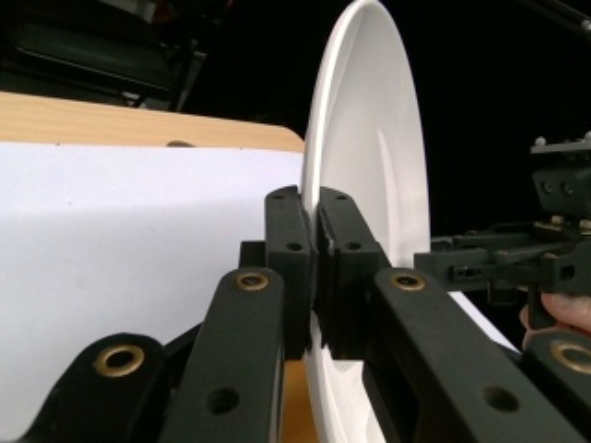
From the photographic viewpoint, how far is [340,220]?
9.4cm

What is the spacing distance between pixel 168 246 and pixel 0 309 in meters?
0.12

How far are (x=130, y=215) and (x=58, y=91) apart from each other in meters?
1.20

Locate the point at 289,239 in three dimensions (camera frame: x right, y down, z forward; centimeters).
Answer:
(-0.1, 0.4, 8.9)

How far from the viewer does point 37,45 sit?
0.85 meters

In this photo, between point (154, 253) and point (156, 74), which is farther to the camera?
point (156, 74)

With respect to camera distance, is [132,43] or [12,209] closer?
[12,209]

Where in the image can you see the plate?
(368,157)

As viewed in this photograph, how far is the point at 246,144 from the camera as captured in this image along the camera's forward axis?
0.54 m

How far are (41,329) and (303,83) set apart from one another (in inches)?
51.55

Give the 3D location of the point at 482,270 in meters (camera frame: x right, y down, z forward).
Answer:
(0.106, 0.028, 0.232)

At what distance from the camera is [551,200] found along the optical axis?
274mm

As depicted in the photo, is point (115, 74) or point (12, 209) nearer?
point (12, 209)

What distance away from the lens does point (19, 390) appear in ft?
0.62

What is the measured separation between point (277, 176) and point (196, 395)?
43.8 centimetres

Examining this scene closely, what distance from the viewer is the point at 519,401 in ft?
0.16

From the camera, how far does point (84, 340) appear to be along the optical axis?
0.22 metres

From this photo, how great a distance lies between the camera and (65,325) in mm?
223
